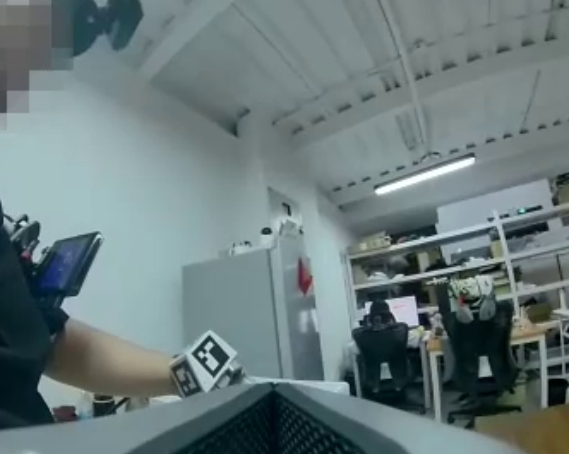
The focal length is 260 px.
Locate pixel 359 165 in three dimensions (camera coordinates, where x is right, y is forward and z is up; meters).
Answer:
(0.931, 3.216, 0.787)

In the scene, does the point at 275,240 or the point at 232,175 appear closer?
the point at 275,240

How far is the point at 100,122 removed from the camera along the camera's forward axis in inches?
46.65

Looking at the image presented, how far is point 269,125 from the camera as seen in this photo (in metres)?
2.262

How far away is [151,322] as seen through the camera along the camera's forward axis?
1.121 metres

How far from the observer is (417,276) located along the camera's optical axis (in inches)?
109.02

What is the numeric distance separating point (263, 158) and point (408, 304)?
6.960 ft

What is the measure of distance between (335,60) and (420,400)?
314.7 cm

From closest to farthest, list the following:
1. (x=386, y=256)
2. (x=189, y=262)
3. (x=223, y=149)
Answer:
1. (x=189, y=262)
2. (x=223, y=149)
3. (x=386, y=256)

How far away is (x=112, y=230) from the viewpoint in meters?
1.108

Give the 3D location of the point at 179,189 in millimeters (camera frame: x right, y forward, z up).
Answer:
(-637, 1527, 239)

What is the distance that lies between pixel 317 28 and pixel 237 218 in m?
1.409

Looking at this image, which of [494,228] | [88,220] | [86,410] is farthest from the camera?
[494,228]

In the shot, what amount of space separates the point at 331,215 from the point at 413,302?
1.561 m

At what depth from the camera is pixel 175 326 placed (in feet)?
4.019

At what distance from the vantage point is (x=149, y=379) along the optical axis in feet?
1.085

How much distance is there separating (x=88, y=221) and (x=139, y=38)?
122.2cm

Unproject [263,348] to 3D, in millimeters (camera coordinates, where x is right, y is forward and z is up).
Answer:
(-87, 967, -487)

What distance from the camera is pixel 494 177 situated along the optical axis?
2.882m

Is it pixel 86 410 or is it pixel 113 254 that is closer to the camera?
pixel 86 410

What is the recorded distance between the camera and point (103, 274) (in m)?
1.011

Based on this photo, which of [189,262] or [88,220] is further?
[189,262]

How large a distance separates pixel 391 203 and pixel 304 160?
1658 mm
